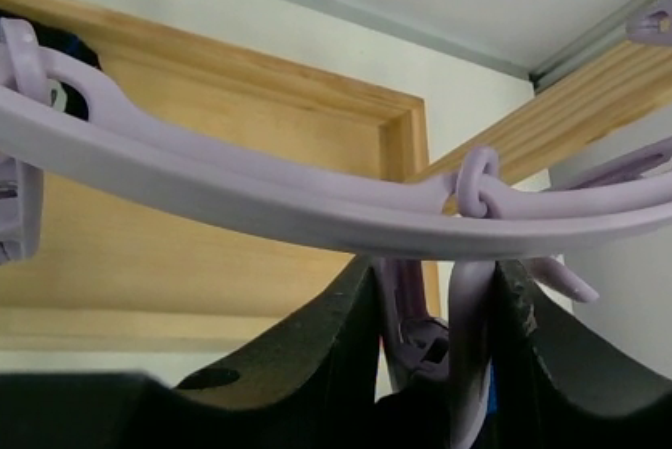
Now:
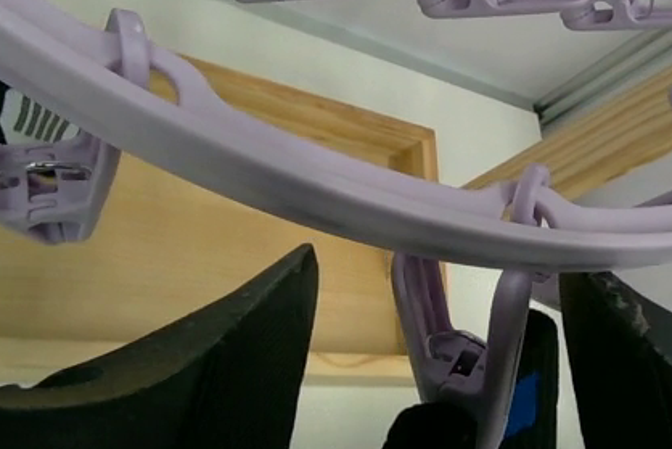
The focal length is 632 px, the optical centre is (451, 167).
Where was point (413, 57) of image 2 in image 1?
[403, 25]
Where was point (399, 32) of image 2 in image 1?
[387, 1]
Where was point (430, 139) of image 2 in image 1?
[419, 108]
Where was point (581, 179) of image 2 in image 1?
[561, 143]
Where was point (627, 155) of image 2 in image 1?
[606, 116]
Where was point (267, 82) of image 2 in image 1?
[250, 53]
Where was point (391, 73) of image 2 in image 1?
[379, 42]
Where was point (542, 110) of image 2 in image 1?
[538, 78]
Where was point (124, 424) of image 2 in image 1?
on the gripper
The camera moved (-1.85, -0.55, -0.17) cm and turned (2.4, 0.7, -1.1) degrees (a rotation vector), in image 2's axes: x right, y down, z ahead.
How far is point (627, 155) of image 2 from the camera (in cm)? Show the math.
In image 1: (606, 116)
Lens distortion: small
Without the rotation = (606, 116) rotated by (-2.4, -0.7, 1.1) degrees = (598, 146)
Disparity in x = 598 - 627 = -29 px
Pixels from centre = 598 - 451 = 147 px
Depth = (focal length × move right - pixels from centre × move ahead) / disparity = (632 × (-1.85) - 147 × (-0.17)) / (-29) = (-1169.2 - (-24.99)) / (-29) = -1144.21 / (-29) = 39.5 cm
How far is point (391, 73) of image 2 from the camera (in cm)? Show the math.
In image 1: (379, 42)
Lens distortion: small
Without the rotation = (379, 42) rotated by (-2.4, -0.7, 1.1) degrees = (374, 68)
Disparity in x = 374 - 391 = -17 px
Pixels from centre = 374 - 451 = -77 px
Depth = (focal length × move right - pixels from centre × move ahead) / disparity = (632 × (-1.85) - (-77) × (-0.17)) / (-17) = (-1169.2 - 13.09) / (-17) = -1182.29 / (-17) = 69.5 cm
